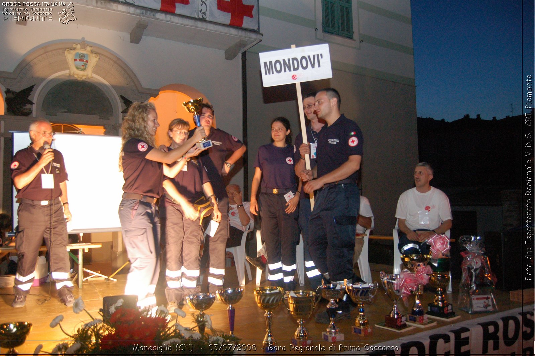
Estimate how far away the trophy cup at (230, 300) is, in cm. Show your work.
Edge pixels: (242, 288), (231, 334)
Physical span ~ 32.9 cm
Apparent span = sqrt((242 - 231)**2 + (334 - 288)**2) = 47 px
Focal length ~ 370 px
Depth = focal length * physical span / apparent span = 370 * 32.9 / 47 = 259.0 cm
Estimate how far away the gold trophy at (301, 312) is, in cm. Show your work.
Edge pixels: (301, 289), (301, 340)
Physical span ~ 32.8 cm
Apparent span = 340 - 289 = 51 px
Depth = focal length * physical span / apparent span = 370 * 32.8 / 51 = 238.0 cm
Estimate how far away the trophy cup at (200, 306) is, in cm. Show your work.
Edge pixels: (201, 292), (201, 334)
Physical span ~ 28.0 cm
Apparent span = 334 - 292 = 42 px
Depth = focal length * physical span / apparent span = 370 * 28.0 / 42 = 246.7 cm
